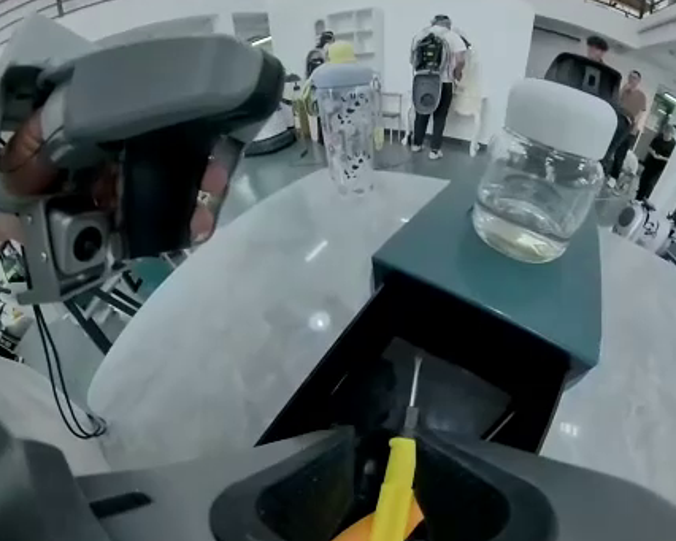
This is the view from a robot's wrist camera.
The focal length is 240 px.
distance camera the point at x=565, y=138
81mm.
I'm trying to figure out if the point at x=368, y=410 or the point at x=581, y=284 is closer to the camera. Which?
The point at x=581, y=284.
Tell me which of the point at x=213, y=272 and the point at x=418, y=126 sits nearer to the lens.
The point at x=213, y=272.
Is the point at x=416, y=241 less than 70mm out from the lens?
No.
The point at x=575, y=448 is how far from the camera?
103mm.
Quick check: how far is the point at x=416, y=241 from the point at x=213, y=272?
300mm.
